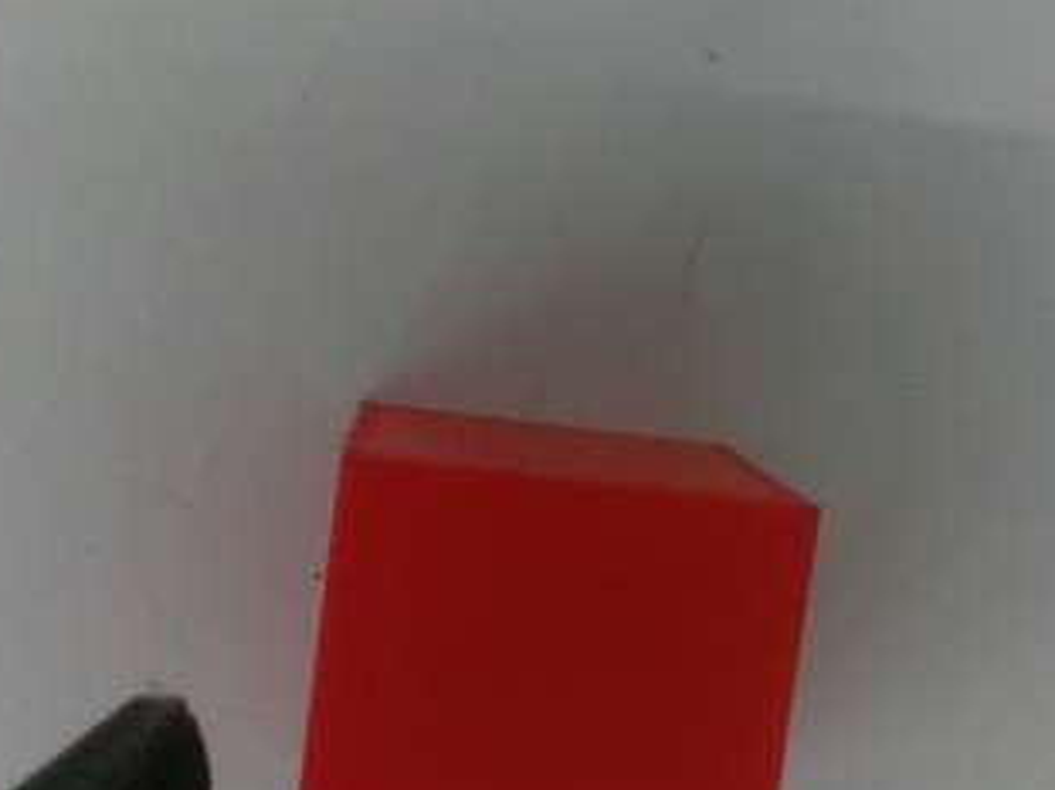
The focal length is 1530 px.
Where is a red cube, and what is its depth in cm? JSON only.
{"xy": [547, 676], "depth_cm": 14.9}
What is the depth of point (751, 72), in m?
0.199
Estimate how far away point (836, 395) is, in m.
0.205
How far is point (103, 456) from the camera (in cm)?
19.3
